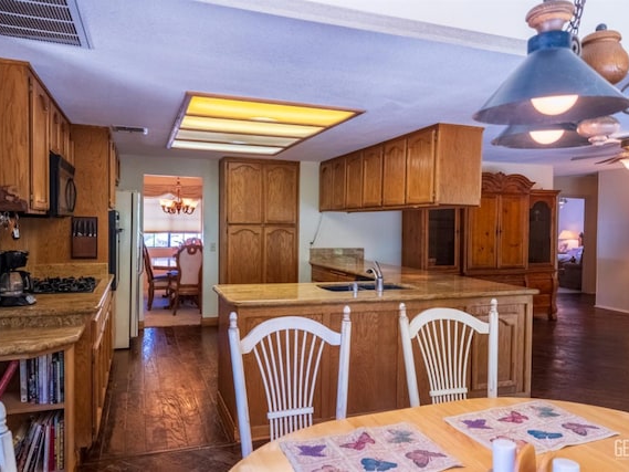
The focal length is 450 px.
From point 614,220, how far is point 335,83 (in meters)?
6.54

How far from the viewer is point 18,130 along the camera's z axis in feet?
7.57

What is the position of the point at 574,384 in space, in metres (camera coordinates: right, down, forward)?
(2.23, 1.27, 3.94)

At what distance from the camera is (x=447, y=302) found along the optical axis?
3346mm

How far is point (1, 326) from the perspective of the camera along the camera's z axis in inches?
89.7

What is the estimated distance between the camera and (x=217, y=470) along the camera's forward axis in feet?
8.21

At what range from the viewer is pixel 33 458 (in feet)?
7.17

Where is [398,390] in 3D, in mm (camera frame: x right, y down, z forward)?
(591, 1090, 3192)

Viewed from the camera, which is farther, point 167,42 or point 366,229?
point 366,229

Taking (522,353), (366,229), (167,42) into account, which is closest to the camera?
(167,42)

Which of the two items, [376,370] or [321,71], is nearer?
[321,71]

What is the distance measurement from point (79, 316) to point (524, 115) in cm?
236

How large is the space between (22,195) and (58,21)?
38.7 inches

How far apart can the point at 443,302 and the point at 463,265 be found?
273cm

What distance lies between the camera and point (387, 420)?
151 centimetres

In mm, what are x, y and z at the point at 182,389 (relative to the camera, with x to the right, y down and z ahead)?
(-1079, 1260, 3677)

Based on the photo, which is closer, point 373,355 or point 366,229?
point 373,355

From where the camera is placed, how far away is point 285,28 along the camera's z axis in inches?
72.3

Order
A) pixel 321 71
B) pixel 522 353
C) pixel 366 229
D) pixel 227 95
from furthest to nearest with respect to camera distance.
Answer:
pixel 366 229 → pixel 522 353 → pixel 227 95 → pixel 321 71

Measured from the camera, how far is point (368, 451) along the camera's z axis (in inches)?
50.8

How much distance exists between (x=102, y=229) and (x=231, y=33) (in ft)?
8.20

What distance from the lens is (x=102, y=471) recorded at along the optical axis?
97.2 inches

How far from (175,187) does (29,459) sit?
7309 millimetres
